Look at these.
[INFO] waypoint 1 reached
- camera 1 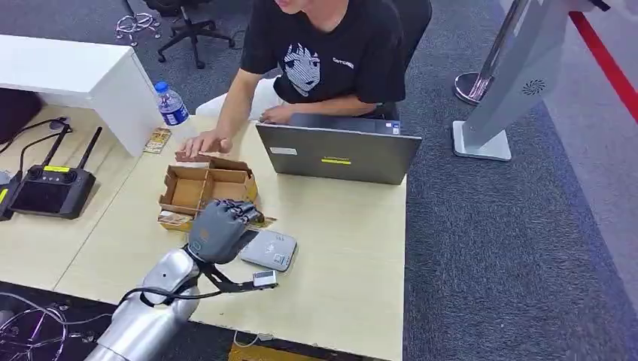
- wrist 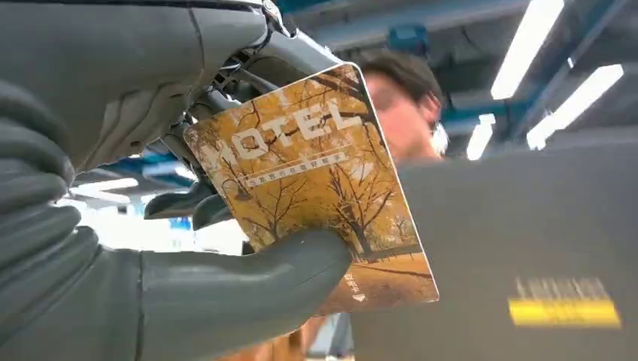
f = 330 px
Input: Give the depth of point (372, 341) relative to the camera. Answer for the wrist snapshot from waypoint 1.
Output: 31.5 centimetres
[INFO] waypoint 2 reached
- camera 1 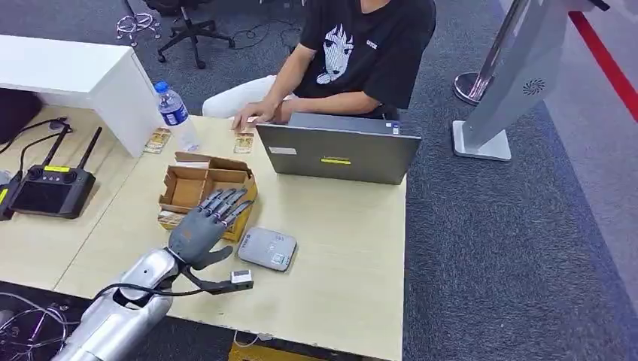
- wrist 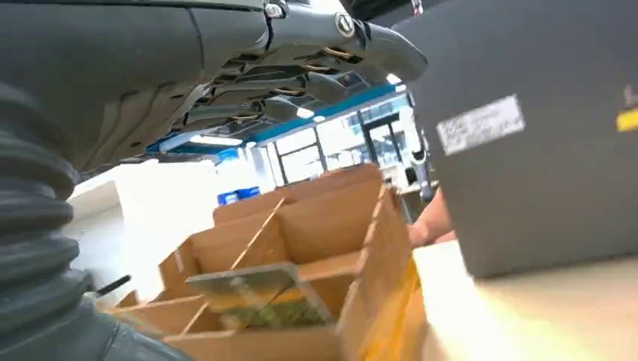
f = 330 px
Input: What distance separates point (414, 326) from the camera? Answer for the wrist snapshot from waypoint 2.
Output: 22.0 centimetres
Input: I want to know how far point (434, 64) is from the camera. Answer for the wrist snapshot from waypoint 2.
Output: 28.8 centimetres
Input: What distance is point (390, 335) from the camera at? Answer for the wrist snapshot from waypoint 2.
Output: 17.4 centimetres
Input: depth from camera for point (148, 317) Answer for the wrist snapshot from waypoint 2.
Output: 21.6 centimetres
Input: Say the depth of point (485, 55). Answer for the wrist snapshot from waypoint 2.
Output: 27.7 centimetres
